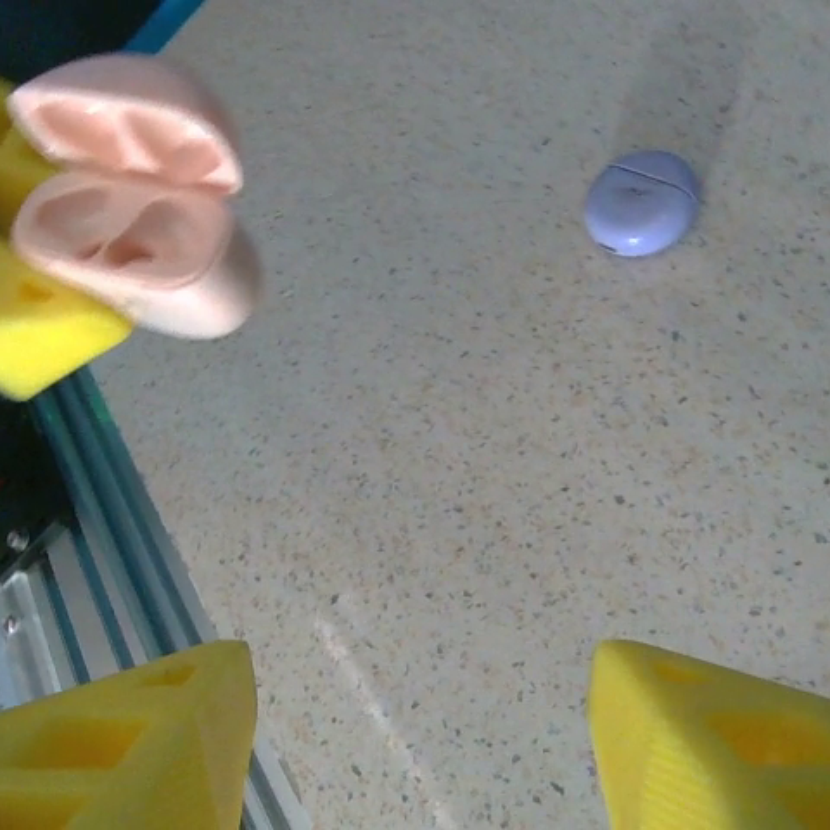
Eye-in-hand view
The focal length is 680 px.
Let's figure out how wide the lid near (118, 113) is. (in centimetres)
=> 2.2
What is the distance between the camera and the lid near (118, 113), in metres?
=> 0.116
